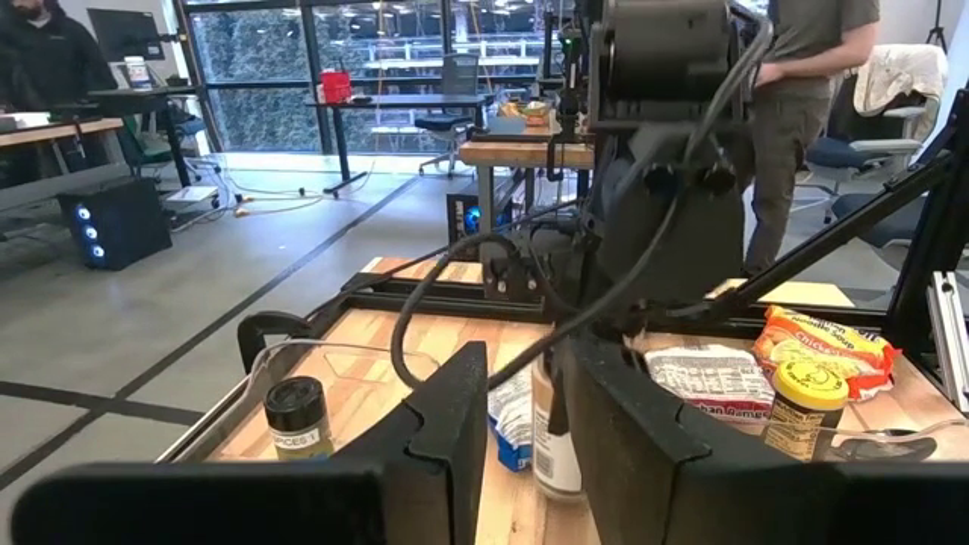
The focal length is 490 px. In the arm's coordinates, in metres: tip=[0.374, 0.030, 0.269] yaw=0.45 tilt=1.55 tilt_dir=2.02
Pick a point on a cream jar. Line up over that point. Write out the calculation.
Cream jar: pixel (556, 439)
Where the gripper would land: below the picture
Gap right in the picture: about 0.034 m
Gap up in the picture: about 0.198 m
Picture right, in the arm's axes = (cos(yaw), sin(yaw)) = (cos(0.45), sin(0.45)) = (0.900, 0.435)
Picture up, in the arm's axes = (-sin(yaw), cos(yaw)) = (-0.435, 0.900)
Move = gap right * picture right + gap up * picture up = 0.034 * (0.900, 0.435) + 0.198 * (-0.435, 0.900) = (-0.056, 0.193) m
New position = tip + move = (0.374, 0.030) + (-0.056, 0.193) = (0.318, 0.223) m
Distance to move = sqrt((-0.056)^2 + 0.193^2) = 0.201 m
Lined up to begin with (within 0.02 m)? 0.201 >= 0.02, so no
